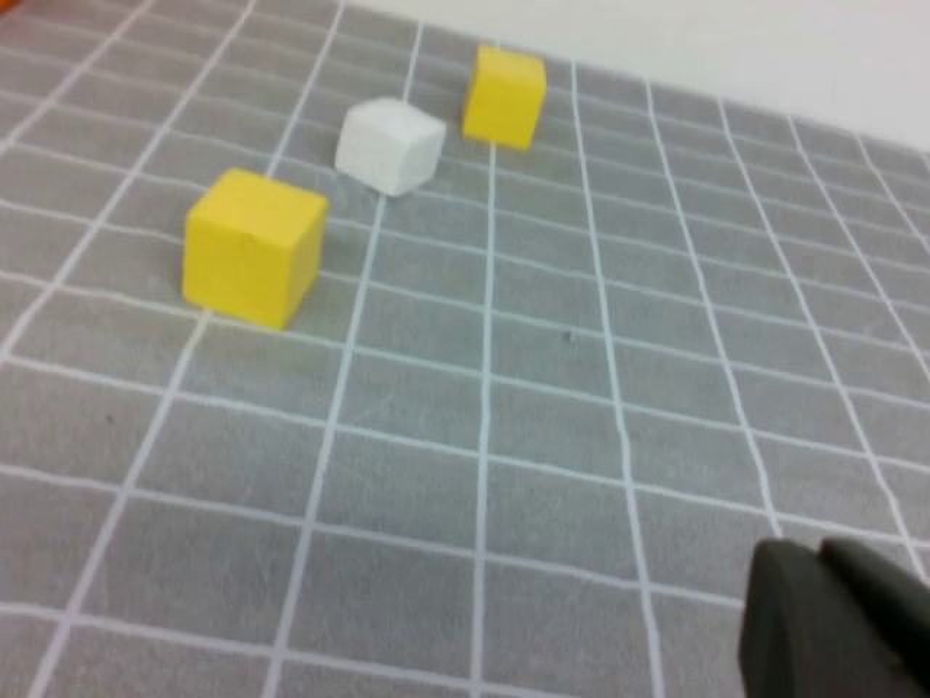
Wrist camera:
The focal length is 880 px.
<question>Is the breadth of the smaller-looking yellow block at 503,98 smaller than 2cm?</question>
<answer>no</answer>
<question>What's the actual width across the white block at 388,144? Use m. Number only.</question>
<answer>0.05</answer>
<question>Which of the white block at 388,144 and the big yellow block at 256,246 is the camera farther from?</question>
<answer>white block</answer>
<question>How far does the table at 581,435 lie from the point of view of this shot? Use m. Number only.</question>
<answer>0.31</answer>
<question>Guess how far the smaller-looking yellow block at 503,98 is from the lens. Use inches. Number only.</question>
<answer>18</answer>
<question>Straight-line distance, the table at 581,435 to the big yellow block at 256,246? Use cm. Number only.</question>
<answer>13</answer>
